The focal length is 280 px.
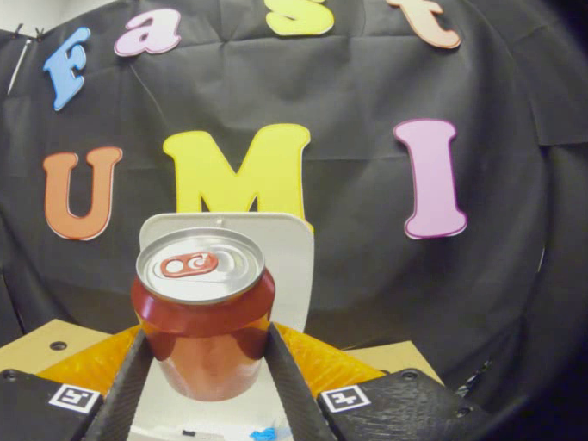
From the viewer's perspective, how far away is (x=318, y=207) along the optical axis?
605 millimetres

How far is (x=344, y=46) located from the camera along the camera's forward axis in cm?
56.5

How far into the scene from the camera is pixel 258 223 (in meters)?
0.268

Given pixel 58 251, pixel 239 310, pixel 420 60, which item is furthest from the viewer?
pixel 58 251

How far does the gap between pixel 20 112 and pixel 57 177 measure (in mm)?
397

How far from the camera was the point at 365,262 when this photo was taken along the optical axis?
606 mm

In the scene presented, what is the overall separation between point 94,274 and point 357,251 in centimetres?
69.6

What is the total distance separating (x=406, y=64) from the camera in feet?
1.799

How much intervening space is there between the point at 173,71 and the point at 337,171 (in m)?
0.508

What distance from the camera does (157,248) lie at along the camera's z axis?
0.103m

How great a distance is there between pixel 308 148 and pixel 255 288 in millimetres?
534

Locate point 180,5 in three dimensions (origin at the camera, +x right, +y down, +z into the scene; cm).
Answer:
(-28.2, -76.2, 55.4)

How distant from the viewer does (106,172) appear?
598mm

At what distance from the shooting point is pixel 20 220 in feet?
1.871

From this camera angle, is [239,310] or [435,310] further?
[435,310]

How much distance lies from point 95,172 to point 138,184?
0.147 m

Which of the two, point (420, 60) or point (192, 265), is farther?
point (420, 60)

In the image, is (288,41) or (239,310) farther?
(288,41)

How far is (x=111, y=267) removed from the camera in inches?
24.21

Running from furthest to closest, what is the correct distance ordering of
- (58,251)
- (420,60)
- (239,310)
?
(58,251) → (420,60) → (239,310)

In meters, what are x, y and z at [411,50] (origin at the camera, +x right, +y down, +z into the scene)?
(0.348, -0.471, 0.538)

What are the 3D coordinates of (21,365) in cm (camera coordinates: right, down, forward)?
(-64.2, 46.0, 33.9)

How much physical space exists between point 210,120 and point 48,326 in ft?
2.956
